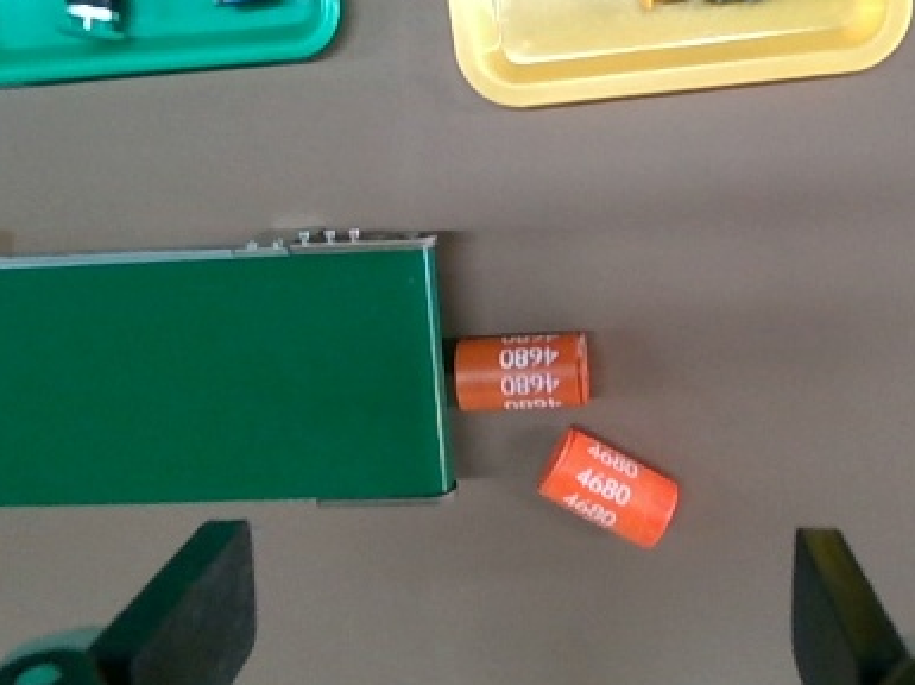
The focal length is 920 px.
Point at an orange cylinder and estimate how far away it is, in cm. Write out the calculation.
Pixel: (590, 479)
Opposite edges: (553, 458), (668, 520)
Apparent span = sqrt((668 - 553)^2 + (520 - 458)^2) = 131 px
True span: about 8.3 cm
Depth = focal length * true span / apparent span = 920 * 8.3 / 131 = 58.3 cm
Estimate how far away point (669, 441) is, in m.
0.60
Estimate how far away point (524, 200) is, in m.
0.58
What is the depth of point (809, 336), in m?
0.59
